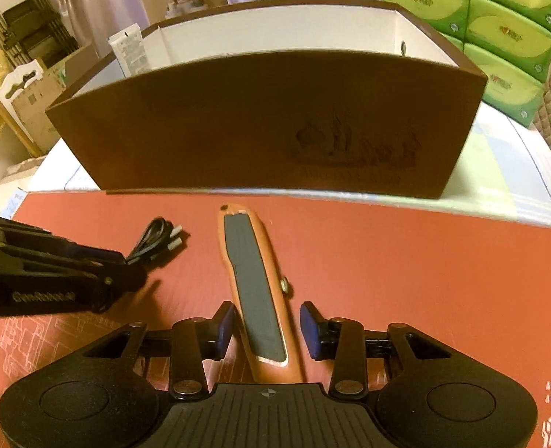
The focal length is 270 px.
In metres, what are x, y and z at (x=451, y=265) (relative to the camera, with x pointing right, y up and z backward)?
(0.131, -0.029, -0.172)

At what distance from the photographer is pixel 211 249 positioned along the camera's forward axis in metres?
0.205

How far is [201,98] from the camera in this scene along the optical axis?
15.9 centimetres

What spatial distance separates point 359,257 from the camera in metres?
0.187

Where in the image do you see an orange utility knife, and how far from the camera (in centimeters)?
(246, 259), 15.3 centimeters

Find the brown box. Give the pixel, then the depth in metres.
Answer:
[231, 127], 0.177 metres

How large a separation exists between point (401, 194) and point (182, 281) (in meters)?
0.184

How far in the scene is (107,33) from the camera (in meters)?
1.104

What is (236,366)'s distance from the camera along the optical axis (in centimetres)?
14.8

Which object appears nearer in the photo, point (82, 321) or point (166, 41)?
point (82, 321)

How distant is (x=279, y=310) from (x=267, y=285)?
0.051ft

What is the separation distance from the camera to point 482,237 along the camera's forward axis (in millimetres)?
181

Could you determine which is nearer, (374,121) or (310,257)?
(374,121)

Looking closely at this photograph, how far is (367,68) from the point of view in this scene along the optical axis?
127mm

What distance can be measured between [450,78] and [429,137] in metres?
0.046

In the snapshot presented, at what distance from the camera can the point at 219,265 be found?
19.6 centimetres

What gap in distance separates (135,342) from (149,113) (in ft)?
0.526

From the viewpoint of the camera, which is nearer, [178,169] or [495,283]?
[495,283]

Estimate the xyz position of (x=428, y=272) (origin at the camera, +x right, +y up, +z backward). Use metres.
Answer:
(0.109, -0.033, -0.172)
